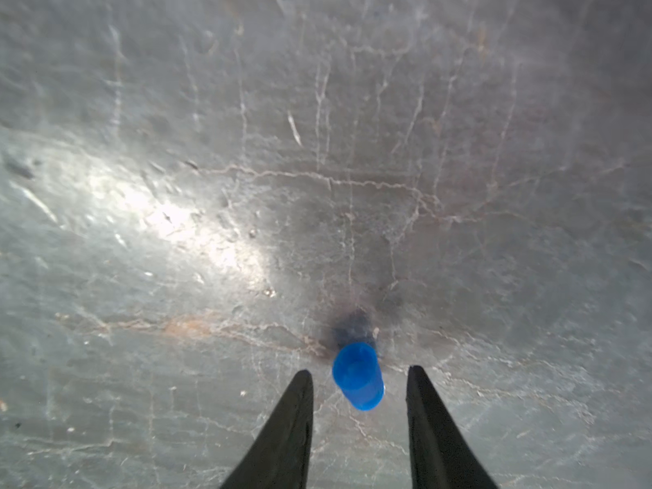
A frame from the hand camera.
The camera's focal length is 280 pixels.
What distance is the loose stopper from the camera at? Report lengths in mm. Answer: 95
Q: in the gripper's own frame, how should the end effector translate to align with the loose stopper? Report lengths in mm. Answer: 0 to the right / 3 up
